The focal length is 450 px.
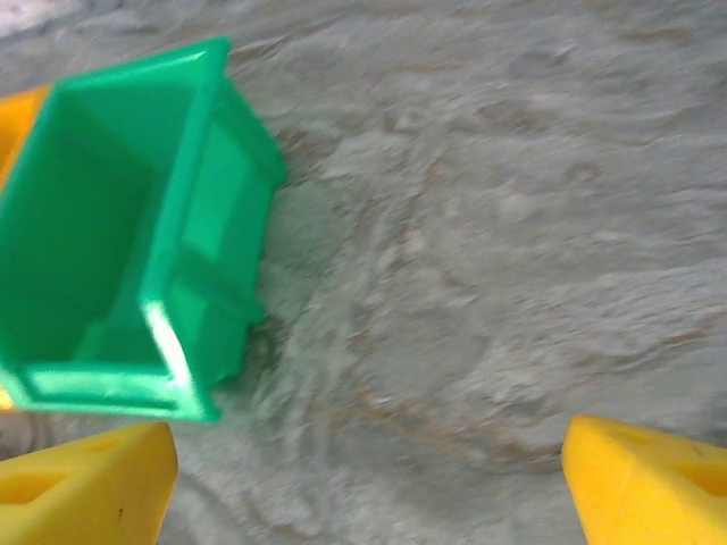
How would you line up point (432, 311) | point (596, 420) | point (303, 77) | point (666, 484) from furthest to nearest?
point (303, 77) → point (432, 311) → point (596, 420) → point (666, 484)

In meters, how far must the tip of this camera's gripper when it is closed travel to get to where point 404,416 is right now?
0.107

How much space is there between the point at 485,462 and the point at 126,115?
10.80 inches

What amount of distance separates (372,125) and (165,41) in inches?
9.64

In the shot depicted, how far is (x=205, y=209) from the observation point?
0.679ft

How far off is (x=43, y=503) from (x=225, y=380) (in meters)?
0.175

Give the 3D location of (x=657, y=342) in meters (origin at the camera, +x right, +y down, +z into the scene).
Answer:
(0.116, 0.028, 0.174)

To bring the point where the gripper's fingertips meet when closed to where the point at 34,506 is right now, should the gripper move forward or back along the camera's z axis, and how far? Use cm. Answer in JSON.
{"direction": "back", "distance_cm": 3.3}

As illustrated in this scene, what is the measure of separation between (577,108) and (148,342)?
26.8cm

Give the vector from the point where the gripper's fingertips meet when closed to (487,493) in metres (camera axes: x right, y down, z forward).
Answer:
(0.047, 0.051, 0.080)

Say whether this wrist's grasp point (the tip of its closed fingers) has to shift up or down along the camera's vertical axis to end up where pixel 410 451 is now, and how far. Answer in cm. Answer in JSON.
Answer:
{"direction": "down", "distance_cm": 4.1}

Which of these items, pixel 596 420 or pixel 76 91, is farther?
pixel 76 91

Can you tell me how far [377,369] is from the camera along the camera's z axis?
0.208m

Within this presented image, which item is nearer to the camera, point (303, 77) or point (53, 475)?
point (53, 475)

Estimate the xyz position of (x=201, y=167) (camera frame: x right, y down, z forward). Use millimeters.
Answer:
(-75, -49, 204)

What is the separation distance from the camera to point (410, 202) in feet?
0.783

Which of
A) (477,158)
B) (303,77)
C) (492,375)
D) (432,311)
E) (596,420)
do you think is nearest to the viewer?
(596,420)

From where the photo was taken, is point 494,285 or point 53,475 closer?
point 53,475

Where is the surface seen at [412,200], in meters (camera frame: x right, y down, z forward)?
(0.026, -0.039, 0.239)

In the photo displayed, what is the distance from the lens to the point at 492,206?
22.2 centimetres

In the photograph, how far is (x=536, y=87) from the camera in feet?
0.793

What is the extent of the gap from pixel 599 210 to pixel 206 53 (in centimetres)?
20.3

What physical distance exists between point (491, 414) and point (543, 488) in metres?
0.032

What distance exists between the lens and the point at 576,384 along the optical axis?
178 millimetres

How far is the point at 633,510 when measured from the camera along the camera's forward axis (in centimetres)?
7.1

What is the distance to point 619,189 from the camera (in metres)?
0.204

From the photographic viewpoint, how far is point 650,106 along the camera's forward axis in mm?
216
